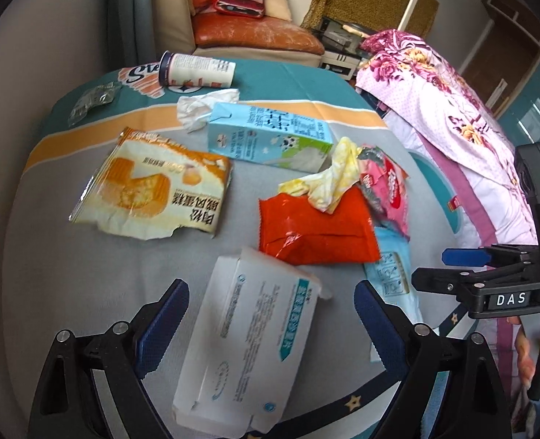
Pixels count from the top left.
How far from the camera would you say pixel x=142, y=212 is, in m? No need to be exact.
Approximately 0.16 metres.

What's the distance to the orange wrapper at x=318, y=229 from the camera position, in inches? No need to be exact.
Approximately 7 inches.

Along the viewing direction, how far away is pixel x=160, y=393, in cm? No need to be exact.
Approximately 11 centimetres.

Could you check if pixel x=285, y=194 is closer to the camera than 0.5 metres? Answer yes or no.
Yes.

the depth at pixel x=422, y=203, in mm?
Approximately 274 millimetres.

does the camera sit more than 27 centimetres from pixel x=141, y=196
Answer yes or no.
No.

